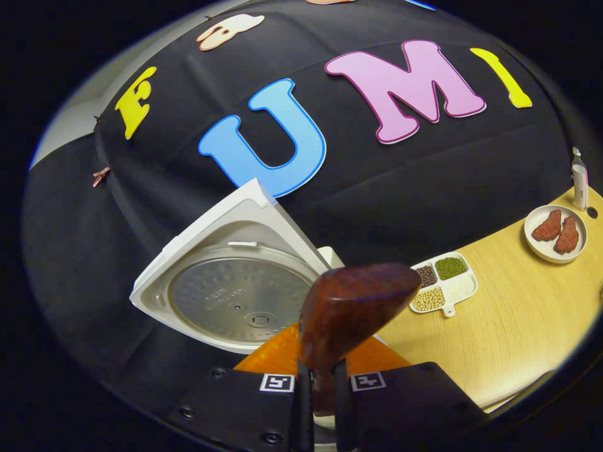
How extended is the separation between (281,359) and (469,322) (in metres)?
0.38

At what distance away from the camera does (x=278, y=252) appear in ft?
0.55

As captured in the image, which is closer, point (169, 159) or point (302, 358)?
point (302, 358)

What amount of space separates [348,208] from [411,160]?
220 mm

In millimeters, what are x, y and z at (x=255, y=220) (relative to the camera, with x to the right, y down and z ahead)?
(-33, -5, 145)

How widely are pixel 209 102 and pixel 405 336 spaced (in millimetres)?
781

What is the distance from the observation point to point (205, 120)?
421 millimetres

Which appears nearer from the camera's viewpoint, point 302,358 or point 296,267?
point 302,358

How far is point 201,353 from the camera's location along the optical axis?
721 mm

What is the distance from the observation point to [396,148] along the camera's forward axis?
410 mm

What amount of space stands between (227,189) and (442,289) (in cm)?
60.0

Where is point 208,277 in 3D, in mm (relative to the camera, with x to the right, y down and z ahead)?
(-91, 55, 174)

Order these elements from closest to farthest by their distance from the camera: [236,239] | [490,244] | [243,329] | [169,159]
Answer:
[236,239] → [243,329] → [490,244] → [169,159]

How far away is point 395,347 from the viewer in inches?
11.84

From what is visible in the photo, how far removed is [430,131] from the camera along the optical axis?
1.198ft

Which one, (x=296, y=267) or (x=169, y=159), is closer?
(x=296, y=267)

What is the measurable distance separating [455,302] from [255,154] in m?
0.59

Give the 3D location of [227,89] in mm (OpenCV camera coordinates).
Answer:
(-204, -403, 381)

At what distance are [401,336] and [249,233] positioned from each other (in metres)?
0.38

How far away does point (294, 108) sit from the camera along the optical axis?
40.1 cm

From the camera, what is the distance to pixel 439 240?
502 mm

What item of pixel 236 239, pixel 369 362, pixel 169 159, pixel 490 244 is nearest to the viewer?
pixel 369 362

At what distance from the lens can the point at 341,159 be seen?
454 millimetres
